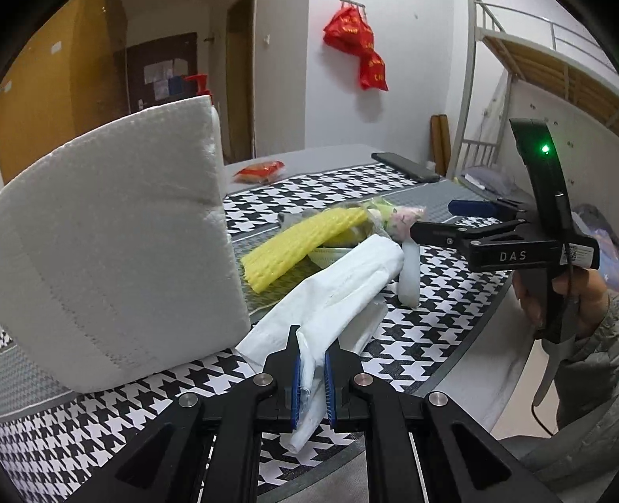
Question: What's the as-the-crow-flies distance from the white cloth at pixel column 341, row 286 to the spot at column 237, row 123? [centimetres] Digits only.
Answer: 285.1

Question: what depth is the spot at column 484, row 390 at
[centimetres] Digits only.
Answer: 12.9

Question: Say how much deeper the spot at column 267, row 199 sits than the spot at column 170, row 222. [centimetres] Digits only.
Answer: 26.0

Question: From this vantage point, how far off is the white cloth at pixel column 341, row 286? [centimetres] Digits only.
Answer: 12.9

Question: Please identify which of the spot at column 263, row 412 and the spot at column 174, row 288 is nearest the camera.
Answer: spot at column 263, row 412

Question: camera to the spot at column 332, row 109 distance pls
[centimetres] Digits only.
Answer: 131.7

Question: Please determine how far apart the spot at column 174, row 288 and the spot at column 267, row 199 are. [centimetres] Digits only.
Answer: 26.1

Question: Estimate the distance from the camera to the spot at column 237, row 123. [centimetres] Digits only.
Answer: 241.7

